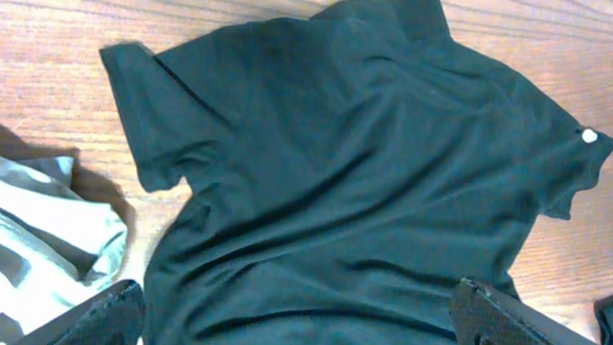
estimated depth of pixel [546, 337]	0.06 m.
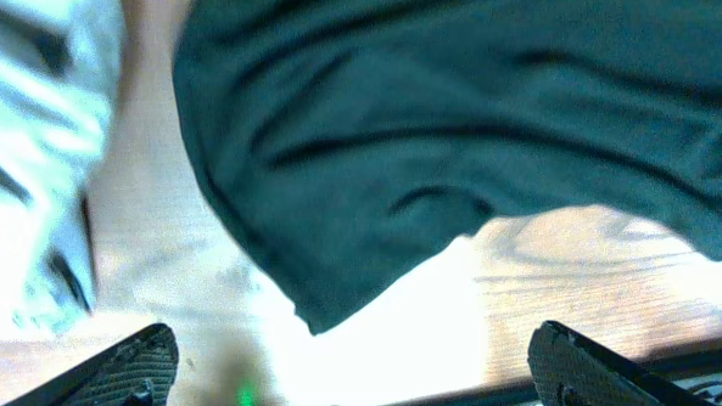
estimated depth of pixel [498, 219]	0.31 m.
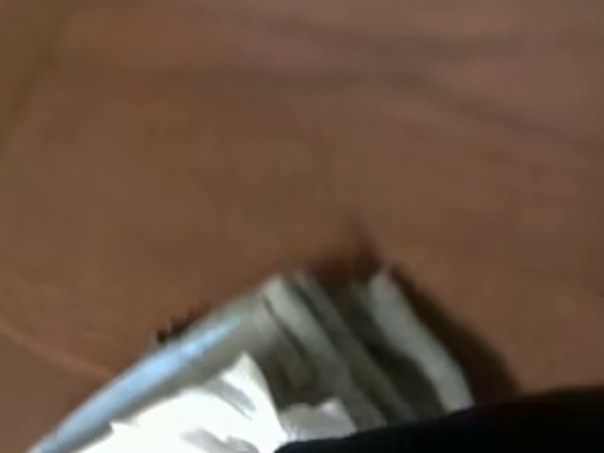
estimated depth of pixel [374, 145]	0.45 m.
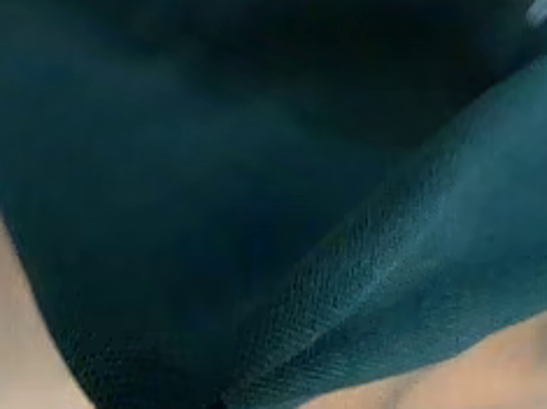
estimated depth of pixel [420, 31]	0.57 m.
